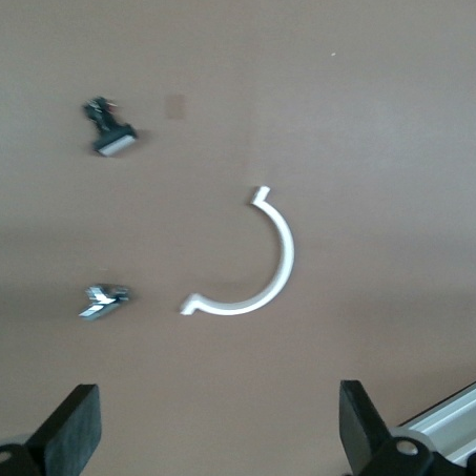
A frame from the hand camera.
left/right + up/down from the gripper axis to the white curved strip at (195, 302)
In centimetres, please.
5.7 left, 5.4 down
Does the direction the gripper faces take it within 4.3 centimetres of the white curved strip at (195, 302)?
No
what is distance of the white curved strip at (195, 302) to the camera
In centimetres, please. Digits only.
53.4
